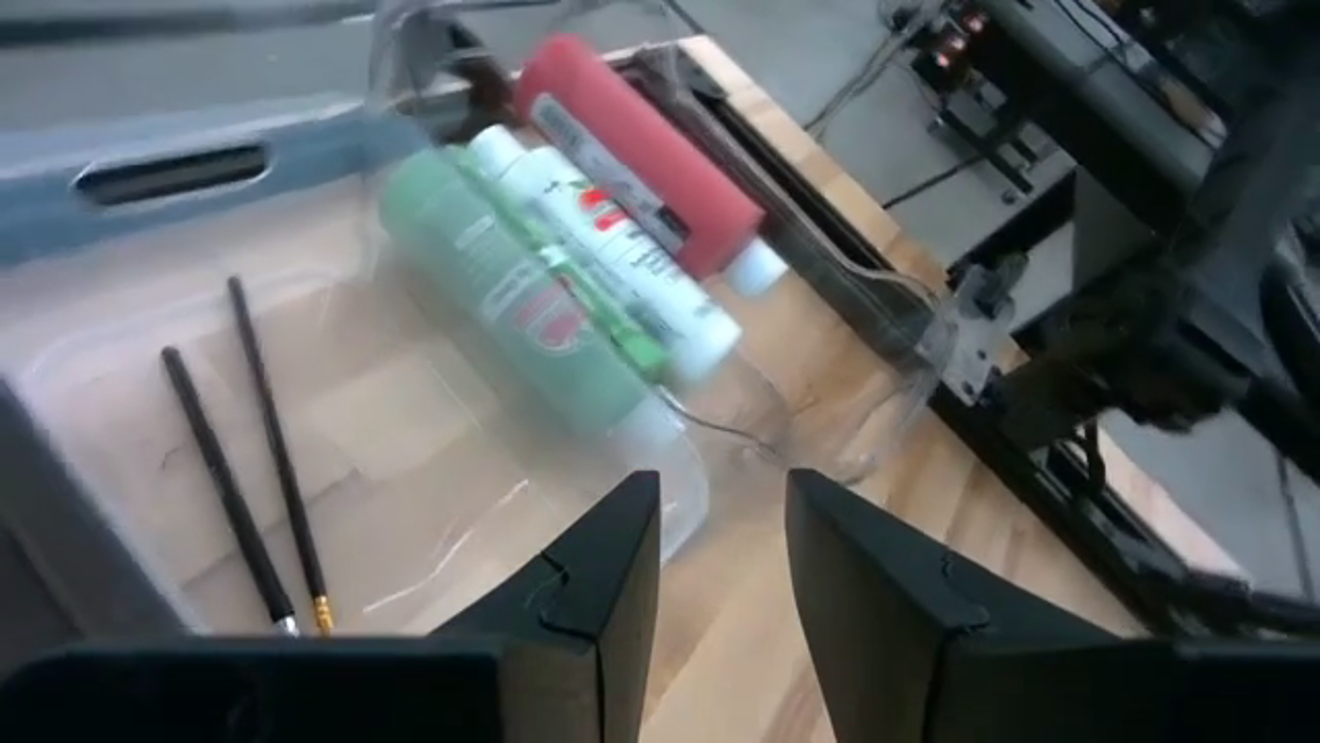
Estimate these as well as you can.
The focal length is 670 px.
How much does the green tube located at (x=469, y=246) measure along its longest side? around 14.1 cm
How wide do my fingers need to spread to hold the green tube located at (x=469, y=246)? around 3.6 cm
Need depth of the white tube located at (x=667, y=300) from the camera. around 31.1 cm
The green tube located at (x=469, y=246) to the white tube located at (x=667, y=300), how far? around 9.1 cm
